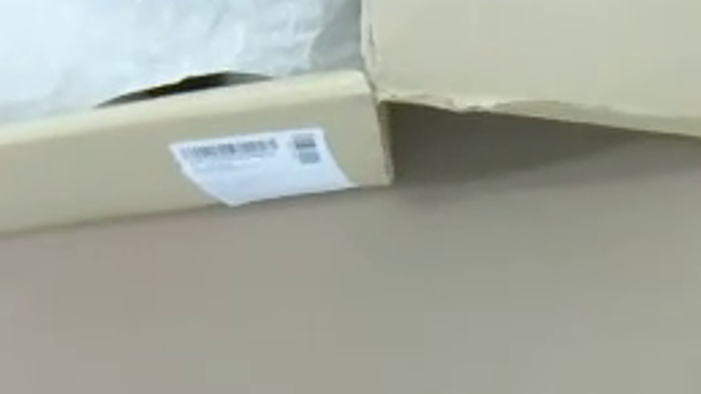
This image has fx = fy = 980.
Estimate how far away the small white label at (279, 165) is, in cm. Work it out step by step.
Actual span ~ 5.3 cm
Endpoints: (186, 176), (335, 159)
Apparent span = sqrt((335 - 186)**2 + (176 - 159)**2) = 150 px
Distance = focal length * actual span / apparent span = 980 * 5.3 / 150 = 34.6 cm
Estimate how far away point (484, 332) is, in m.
0.391
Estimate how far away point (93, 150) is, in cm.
29.2
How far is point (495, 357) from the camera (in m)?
0.390
